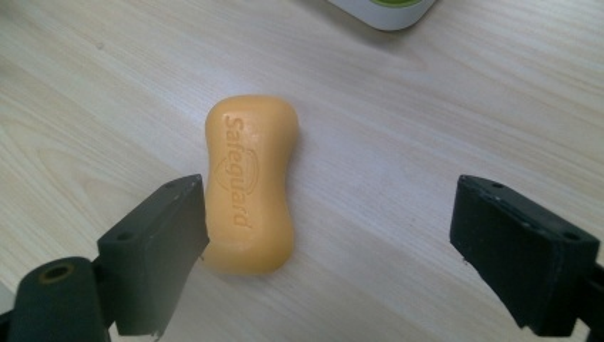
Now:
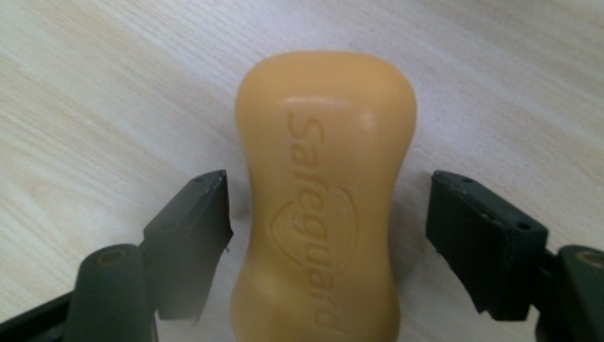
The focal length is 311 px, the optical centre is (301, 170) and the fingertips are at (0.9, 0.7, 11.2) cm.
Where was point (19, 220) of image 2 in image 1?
[71, 203]
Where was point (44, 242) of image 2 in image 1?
[84, 217]
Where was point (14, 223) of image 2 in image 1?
[68, 204]
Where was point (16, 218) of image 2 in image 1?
[70, 202]
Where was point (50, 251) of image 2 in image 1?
[86, 222]
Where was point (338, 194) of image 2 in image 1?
[248, 152]
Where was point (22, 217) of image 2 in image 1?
[74, 201]
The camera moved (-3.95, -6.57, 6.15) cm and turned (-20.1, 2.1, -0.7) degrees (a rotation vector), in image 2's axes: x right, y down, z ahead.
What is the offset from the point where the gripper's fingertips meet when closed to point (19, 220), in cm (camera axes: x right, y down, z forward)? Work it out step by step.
In image 1: (71, 203)
Lens distortion: small
With the camera's turn undone = (71, 203) rotated by (20.1, -2.1, 0.7) degrees = (47, 88)
Parallax in y = 88 − 220 = -132 px
Pixels from centre = 88 − 170 = -82 px
Depth = (focal length × move down − pixels from centre × move ahead) ÷ parallax = (311 × (-6.57) − (-82) × 6.15) ÷ (-132) = (-2043.27 − (-504.3)) ÷ (-132) = -1538.97 ÷ (-132) = 11.7 cm
Right of the camera = (x − centre x) × depth ÷ focal length = (19 − 301) × 11.7 ÷ 311 = -10.6 cm
Down from the camera = (y − centre y) × depth ÷ focal length = (220 − 170) × 11.7 ÷ 311 = 1.9 cm
From the fingertips = (right, down, depth) − fingertips = (-10.6, 1.9, 11.7) − (0.9, 0.7, 11.2) = (-11.5, 1.2, 0.5) cm
Between the fingers? no
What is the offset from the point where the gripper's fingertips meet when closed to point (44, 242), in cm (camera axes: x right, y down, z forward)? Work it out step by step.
In image 1: (84, 217)
Lens distortion: small
With the camera's turn undone = (84, 217) rotated by (20.1, -2.1, 0.7) degrees = (64, 104)
Parallax in y = 104 − 242 = -138 px
Pixels from centre = 104 − 170 = -66 px
Depth = (focal length × move down − pixels from centre × move ahead) ÷ parallax = (311 × (-6.57) − (-66) × 6.15) ÷ (-138) = (-2043.27 − (-405.9)) ÷ (-138) = -1637.37 ÷ (-138) = 11.9 cm
Right of the camera ≈ -10.0 cm
Down from the camera ≈ 2.8 cm
From the fingertips = (right, down, depth) − fingertips = (-10.0, 2.8, 11.9) − (0.9, 0.7, 11.2) = (-10.9, 2.1, 0.7) cm
Between the fingers? no
